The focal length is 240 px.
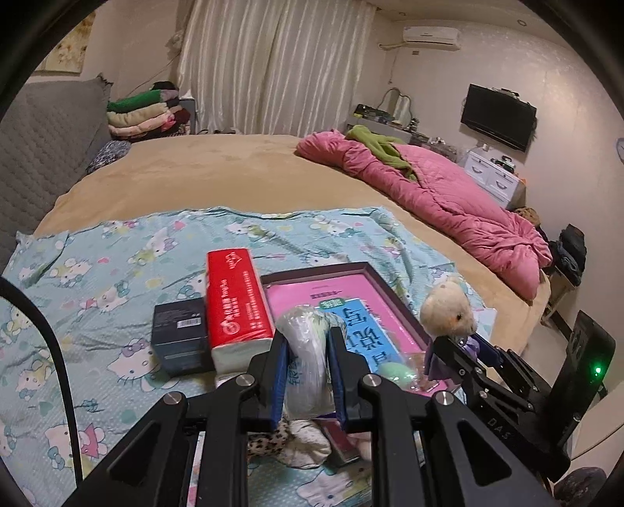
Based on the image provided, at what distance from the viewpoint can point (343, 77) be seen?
2323 mm

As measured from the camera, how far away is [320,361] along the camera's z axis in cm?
10.0

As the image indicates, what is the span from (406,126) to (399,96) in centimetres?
53.7

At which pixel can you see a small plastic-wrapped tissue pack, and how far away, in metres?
[308, 363], 0.099 metres

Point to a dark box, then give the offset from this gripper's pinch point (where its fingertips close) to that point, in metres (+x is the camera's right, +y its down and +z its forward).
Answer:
(178, 336), offset (-0.152, 0.039, 0.112)

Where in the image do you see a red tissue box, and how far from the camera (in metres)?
[236, 300], 0.273 metres

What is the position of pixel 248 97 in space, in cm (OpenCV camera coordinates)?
(-68.5, -196.9, 209.6)

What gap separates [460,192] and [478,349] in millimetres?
897

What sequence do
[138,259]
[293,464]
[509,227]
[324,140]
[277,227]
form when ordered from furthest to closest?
[324,140] > [509,227] > [277,227] > [138,259] > [293,464]

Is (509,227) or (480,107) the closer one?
(509,227)

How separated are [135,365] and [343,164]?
42.44 inches

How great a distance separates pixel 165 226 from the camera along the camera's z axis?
49.3cm

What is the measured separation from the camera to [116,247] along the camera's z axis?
410 mm

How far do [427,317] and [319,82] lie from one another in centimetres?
319.8

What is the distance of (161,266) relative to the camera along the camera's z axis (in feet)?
1.336

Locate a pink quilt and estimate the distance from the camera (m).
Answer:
(440, 195), 0.821 m

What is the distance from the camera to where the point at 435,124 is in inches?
81.84

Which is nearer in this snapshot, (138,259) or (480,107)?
(138,259)

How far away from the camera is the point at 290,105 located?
2387 mm

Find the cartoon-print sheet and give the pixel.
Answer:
(96, 280)

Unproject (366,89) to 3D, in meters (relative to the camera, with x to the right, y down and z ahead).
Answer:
(0.782, -2.551, 2.540)

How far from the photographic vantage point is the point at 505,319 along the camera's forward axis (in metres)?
0.459
